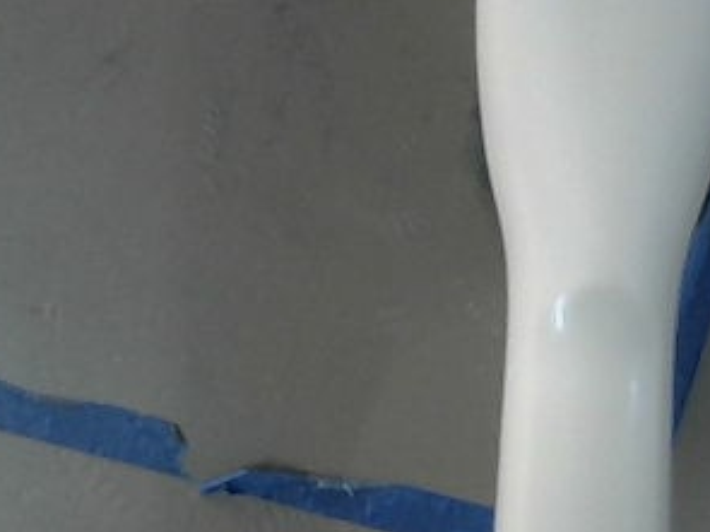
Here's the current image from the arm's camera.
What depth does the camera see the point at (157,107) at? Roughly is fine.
Looks like 208 millimetres.
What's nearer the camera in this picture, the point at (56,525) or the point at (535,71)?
Closer: the point at (535,71)
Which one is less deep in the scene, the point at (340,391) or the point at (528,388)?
I'd say the point at (528,388).
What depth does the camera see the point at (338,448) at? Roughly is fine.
It's 208 millimetres away.
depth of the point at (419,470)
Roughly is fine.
It's roughly 207 millimetres from the lens.
